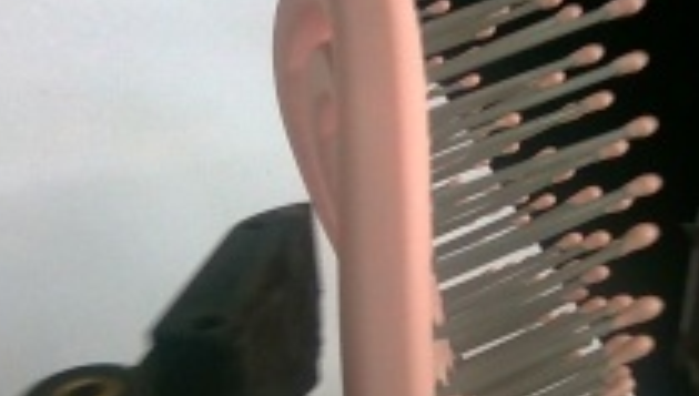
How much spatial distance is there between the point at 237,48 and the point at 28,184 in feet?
0.47

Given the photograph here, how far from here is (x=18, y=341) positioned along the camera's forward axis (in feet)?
0.75

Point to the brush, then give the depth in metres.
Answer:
[377, 171], 0.075 metres

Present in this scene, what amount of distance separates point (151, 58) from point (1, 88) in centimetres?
7.0

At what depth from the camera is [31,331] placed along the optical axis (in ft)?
0.76

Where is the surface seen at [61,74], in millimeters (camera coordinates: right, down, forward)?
(-109, -47, 295)

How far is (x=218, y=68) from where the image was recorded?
0.35 meters

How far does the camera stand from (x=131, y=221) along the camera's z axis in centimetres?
27.8

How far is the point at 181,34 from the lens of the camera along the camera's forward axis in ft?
1.16

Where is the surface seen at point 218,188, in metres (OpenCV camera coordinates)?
(-0.054, -0.004, 0.313)

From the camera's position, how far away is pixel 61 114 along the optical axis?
11.24 inches

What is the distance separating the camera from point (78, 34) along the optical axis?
1.026 feet

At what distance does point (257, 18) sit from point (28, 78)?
14.2 cm

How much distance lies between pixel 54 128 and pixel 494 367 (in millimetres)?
233

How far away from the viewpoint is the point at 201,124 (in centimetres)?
32.7
